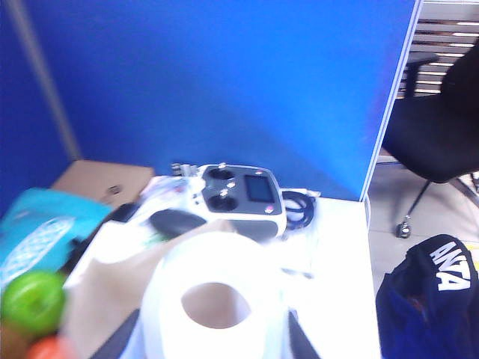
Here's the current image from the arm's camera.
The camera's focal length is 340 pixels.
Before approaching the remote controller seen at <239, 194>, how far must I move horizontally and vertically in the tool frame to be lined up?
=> left 0.2 inches, then down 8.0 inches
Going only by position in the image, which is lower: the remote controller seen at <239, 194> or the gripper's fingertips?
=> the gripper's fingertips
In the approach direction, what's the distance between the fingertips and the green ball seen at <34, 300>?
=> 8.3 inches
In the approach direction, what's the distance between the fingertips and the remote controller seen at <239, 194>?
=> 15.7 inches
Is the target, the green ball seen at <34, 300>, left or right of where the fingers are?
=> left
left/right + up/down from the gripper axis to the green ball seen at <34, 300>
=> left 9.4 inches, then down 9.2 inches
